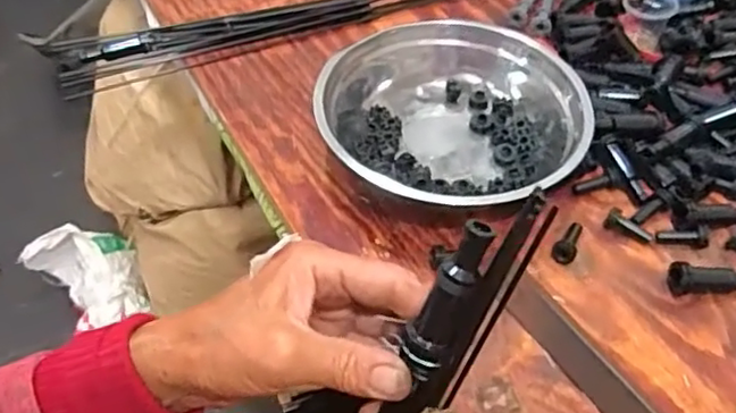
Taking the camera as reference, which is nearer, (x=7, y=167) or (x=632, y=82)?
(x=632, y=82)

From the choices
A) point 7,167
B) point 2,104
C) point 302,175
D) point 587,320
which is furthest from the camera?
point 2,104

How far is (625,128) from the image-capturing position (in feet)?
1.981

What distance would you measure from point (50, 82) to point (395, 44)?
1531 mm

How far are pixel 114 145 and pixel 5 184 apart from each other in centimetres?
68.5

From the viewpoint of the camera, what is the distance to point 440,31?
635mm

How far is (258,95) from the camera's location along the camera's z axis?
2.160 ft

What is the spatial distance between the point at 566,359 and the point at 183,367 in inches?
10.99

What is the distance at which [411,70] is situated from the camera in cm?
64.5

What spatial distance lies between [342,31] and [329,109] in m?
0.182

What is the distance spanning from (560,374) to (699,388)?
95 millimetres

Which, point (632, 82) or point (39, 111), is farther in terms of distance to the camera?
point (39, 111)

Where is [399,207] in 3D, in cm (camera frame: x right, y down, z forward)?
(2.5, 0.0, 55.7)

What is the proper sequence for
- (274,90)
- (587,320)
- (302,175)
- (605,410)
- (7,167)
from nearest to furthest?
(605,410)
(587,320)
(302,175)
(274,90)
(7,167)

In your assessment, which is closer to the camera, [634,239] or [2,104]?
[634,239]

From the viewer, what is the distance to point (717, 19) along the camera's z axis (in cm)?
72.6

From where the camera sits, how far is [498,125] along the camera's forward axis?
625mm

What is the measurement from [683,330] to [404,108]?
11.80 inches

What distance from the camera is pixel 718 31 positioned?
716 mm

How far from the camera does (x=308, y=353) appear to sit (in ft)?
0.990

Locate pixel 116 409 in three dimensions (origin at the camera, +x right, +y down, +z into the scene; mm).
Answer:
(-120, 96, 329)

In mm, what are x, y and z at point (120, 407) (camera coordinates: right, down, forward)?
(-117, 96, 328)

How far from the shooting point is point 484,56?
637 millimetres
